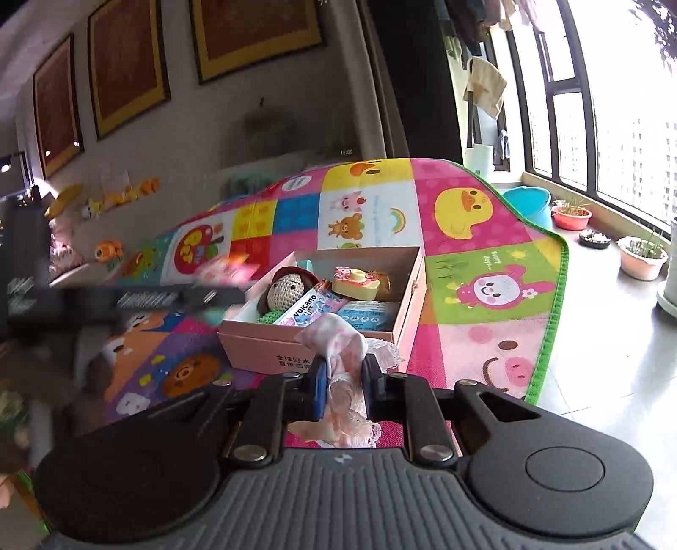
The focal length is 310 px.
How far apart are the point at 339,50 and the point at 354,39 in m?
0.071

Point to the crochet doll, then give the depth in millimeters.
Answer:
[287, 290], 378 millimeters

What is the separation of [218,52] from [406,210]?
1471 mm

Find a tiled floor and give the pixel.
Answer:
(613,360)

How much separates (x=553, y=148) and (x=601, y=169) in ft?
2.627

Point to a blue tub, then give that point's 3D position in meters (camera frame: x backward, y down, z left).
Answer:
(527,205), at (-1.105, -0.332, -0.757)

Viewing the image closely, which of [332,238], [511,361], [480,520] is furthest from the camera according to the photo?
[332,238]

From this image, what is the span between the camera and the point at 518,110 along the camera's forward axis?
293.4cm

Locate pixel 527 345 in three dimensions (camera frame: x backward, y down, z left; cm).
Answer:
(-29.8, 6.5, -20.1)

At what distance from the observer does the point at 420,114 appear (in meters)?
1.002

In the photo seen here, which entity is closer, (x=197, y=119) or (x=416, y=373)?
(x=416, y=373)

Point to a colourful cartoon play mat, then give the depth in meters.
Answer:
(486, 262), 0.469 meters

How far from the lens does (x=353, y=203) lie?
2.058 ft

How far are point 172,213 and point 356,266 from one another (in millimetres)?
1361

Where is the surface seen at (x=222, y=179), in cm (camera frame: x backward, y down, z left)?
(-132.5, -49.5, 55.5)

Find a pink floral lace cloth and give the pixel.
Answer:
[338, 351]

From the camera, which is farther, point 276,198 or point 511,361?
point 276,198

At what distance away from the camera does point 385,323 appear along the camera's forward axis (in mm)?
308

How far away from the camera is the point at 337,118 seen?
1335 millimetres

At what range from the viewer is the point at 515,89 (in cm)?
281.2

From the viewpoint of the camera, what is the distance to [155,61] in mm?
1249

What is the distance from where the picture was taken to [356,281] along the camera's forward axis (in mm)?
369
